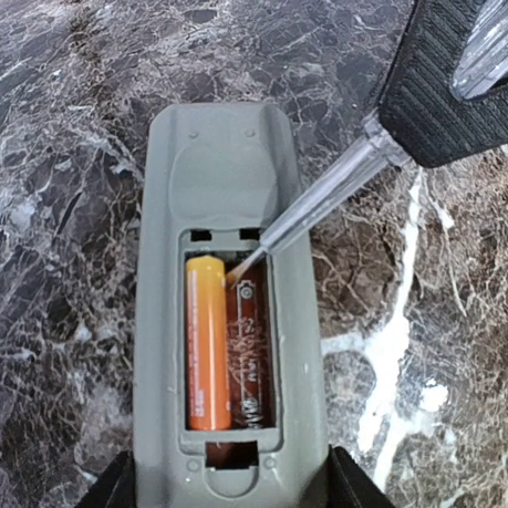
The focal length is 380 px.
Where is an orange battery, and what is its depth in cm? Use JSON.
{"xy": [207, 367], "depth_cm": 8.7}
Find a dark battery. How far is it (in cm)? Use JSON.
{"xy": [247, 301], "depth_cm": 9.8}
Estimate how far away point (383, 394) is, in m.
0.10
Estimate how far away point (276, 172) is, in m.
0.11
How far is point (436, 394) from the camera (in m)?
0.10
